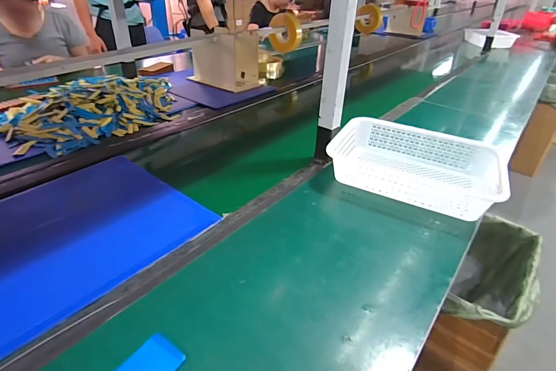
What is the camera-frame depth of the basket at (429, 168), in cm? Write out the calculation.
Edge pixels: (326, 148), (510, 189)
Physical size across the line of sight ≈ 44.6 cm
Size in the image = √((510 − 326)² + (189 − 148)²) = 189 px
Focal length ≈ 340 px
Depth = focal length × physical size ÷ size in the image = 340 × 44.6 ÷ 189 = 80.2 cm
